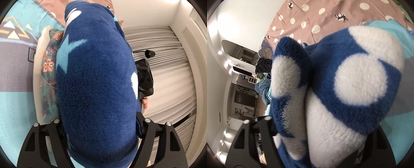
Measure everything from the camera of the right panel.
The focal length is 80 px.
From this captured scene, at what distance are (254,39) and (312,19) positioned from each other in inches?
48.26

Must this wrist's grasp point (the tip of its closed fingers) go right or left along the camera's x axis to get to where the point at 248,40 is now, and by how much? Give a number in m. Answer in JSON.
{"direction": "left", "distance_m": 1.240}

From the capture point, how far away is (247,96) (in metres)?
3.66

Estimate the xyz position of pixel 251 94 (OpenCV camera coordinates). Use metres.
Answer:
(-3.613, 0.786, 3.863)

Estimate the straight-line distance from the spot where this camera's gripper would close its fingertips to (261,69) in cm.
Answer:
131.9

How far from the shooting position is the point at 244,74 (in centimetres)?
294.7

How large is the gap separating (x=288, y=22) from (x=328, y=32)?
522 mm

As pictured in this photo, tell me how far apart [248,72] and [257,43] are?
2642 mm

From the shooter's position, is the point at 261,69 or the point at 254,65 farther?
the point at 254,65

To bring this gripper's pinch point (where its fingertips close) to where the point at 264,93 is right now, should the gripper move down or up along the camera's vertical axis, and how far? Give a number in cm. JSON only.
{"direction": "down", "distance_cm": 12.0}

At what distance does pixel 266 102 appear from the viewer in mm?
954

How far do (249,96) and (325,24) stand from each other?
521.6 cm

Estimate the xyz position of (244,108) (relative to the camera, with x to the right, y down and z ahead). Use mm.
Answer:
(-4067, 1633, 3458)

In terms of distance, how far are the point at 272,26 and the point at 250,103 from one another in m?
4.89

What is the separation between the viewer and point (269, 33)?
0.86 metres

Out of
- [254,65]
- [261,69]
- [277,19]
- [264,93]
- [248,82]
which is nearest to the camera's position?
[277,19]

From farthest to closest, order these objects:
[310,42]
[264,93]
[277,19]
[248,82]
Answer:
[248,82] > [264,93] > [277,19] > [310,42]

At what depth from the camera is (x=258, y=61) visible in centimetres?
118.0

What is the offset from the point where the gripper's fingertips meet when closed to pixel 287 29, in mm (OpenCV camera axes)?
(-252, -610, 567)

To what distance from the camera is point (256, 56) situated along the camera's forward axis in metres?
3.02

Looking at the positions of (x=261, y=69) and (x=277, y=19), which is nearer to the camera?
(x=277, y=19)

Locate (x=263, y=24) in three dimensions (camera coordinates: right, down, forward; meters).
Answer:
(-0.673, -0.824, 0.759)

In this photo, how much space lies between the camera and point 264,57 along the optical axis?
1265 millimetres

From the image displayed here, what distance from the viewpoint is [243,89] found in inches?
135.87

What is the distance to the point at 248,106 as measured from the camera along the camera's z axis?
3.68m

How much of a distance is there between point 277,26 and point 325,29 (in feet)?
2.17

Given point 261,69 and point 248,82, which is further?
point 248,82
